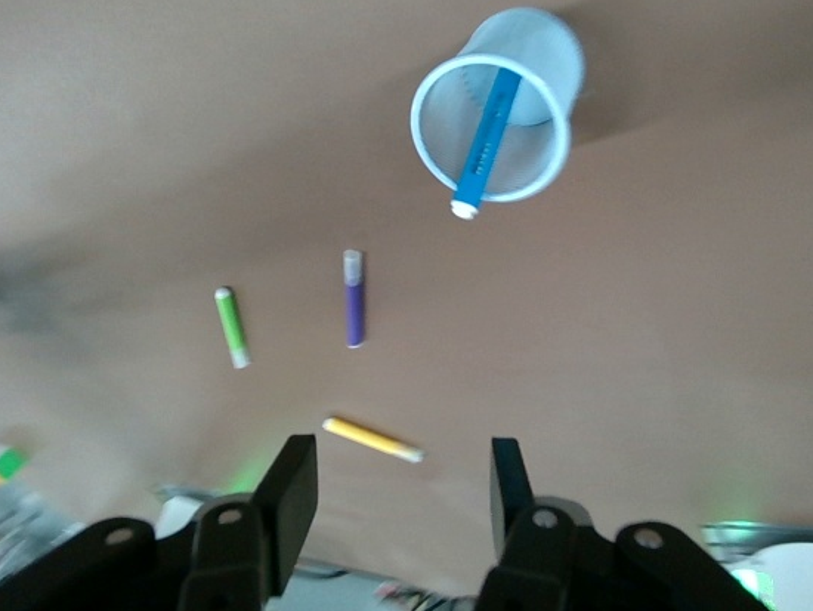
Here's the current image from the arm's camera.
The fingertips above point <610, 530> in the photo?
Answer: yes
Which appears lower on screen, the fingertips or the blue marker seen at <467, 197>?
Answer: the fingertips
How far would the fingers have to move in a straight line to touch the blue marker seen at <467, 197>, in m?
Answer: 0.196 m
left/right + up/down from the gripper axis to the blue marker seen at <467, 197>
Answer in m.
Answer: right: 0.026 m and up: 0.076 m
